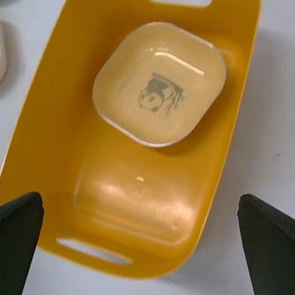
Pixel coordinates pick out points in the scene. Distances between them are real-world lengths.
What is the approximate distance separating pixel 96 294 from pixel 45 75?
25.6 centimetres

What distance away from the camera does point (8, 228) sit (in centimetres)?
11.4

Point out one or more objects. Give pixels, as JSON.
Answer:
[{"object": "yellow-orange plastic bin", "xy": [232, 107]}]

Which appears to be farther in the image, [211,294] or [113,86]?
[113,86]

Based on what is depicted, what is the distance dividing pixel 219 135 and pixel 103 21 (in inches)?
7.88

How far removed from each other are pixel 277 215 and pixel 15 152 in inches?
11.61

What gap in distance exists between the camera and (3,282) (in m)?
0.110

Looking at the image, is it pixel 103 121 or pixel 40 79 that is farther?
pixel 103 121

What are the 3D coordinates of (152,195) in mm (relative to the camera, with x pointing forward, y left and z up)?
(409, -6, -58)

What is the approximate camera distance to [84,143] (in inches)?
17.47

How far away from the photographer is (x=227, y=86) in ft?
1.380

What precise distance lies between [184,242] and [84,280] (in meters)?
0.130

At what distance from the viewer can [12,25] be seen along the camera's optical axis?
0.545 metres

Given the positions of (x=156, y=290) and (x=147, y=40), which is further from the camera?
(x=147, y=40)

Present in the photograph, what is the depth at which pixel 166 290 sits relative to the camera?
37.8 cm

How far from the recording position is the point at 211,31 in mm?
425

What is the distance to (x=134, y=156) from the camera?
1.405ft

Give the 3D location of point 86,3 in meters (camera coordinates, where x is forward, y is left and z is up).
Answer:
(0.396, 0.069, 0.165)
